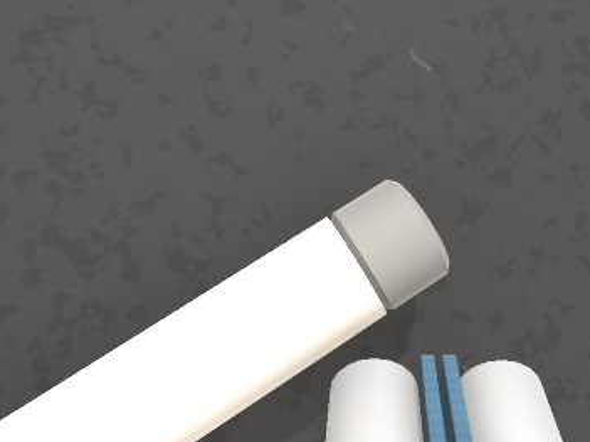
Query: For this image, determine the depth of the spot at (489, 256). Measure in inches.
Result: 3.6in
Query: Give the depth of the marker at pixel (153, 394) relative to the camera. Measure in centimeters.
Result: 7.5cm
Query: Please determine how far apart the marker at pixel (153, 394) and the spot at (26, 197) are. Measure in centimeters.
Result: 3.5cm
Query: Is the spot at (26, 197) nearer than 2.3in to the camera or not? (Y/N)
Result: N
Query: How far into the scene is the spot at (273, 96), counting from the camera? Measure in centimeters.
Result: 8.7cm
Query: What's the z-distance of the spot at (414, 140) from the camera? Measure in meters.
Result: 0.088m
